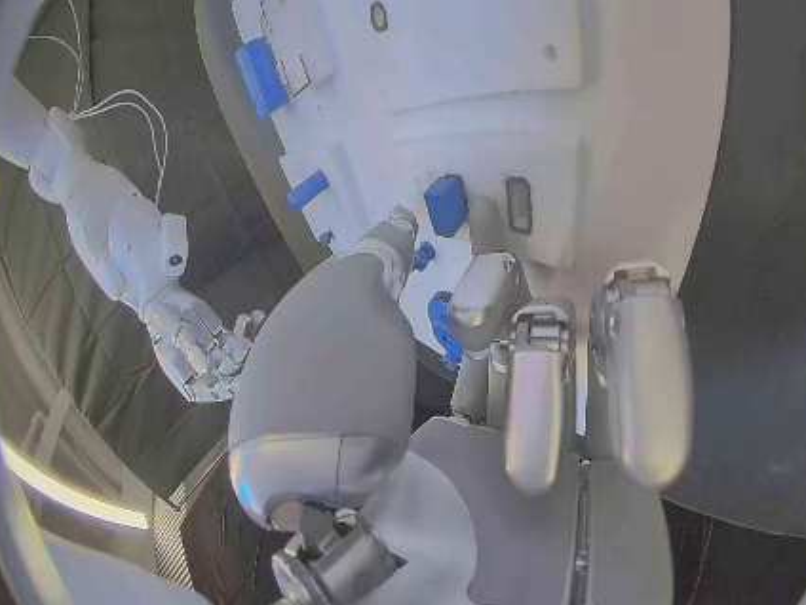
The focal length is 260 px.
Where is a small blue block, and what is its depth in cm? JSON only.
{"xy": [447, 204], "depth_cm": 12.2}
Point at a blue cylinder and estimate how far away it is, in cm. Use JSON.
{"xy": [314, 185], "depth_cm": 20.5}
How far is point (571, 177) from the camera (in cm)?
9.1
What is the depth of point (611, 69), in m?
0.065
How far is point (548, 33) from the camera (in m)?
0.067
